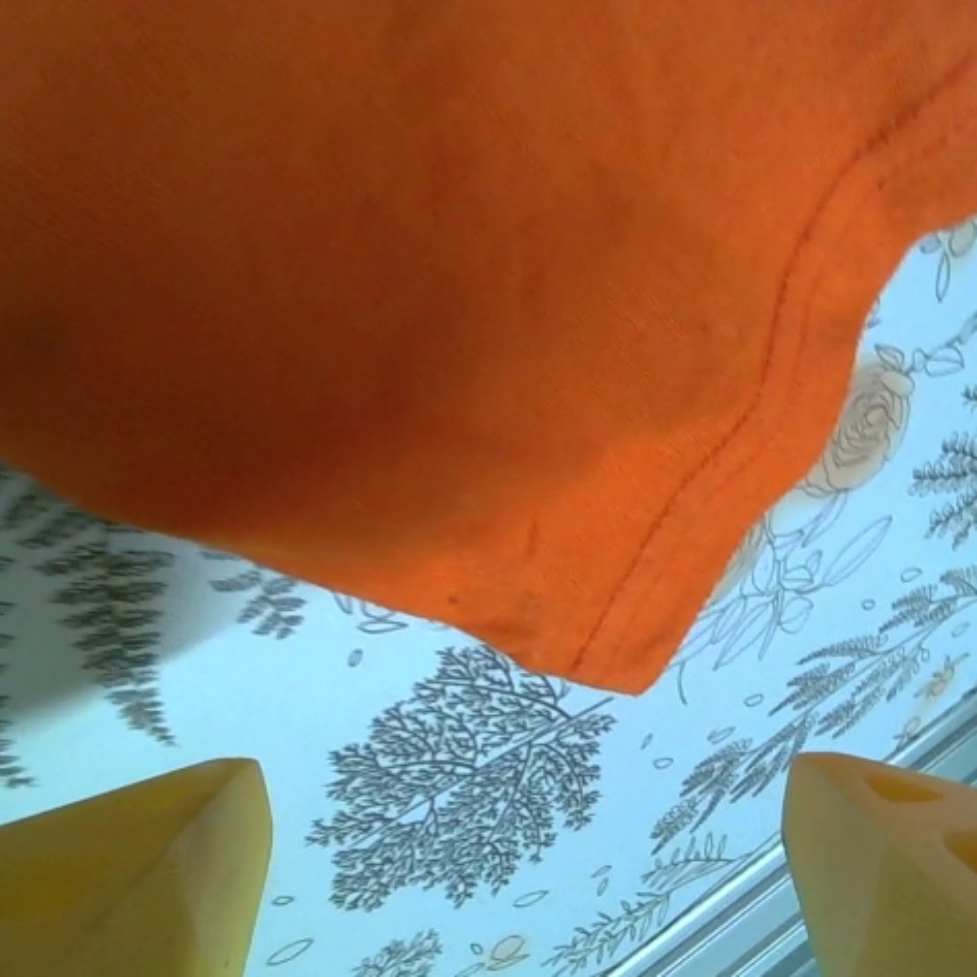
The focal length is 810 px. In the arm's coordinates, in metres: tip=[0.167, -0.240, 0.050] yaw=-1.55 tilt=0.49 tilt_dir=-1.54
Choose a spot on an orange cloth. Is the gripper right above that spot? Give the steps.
Orange cloth: at (440, 308)
Going straight down, the gripper lands at: (412, 626)
Offset right in the image ≈ 0.005 m
Offset up in the image ≈ 0.049 m
Image right, in the arm's axes = (cos(yaw), sin(yaw)) = (cos(-1.55), sin(-1.55)) = (0.021, -1.000)
Image up, in the arm's axes = (-sin(yaw), cos(yaw)) = (1.000, 0.021)
Move = offset right * image right + offset up * image up = 0.005 * (0.021, -1.000) + 0.049 * (1.000, 0.021) = (0.049, -0.004) m
Goal = tip + move = (0.167, -0.240) + (0.049, -0.004) = (0.216, -0.244) m
Distance to move = sqrt(0.049^2 + (-0.004)^2) = 0.049 m
Lined up (within 0.02 m)? 0.049 >= 0.02, so no
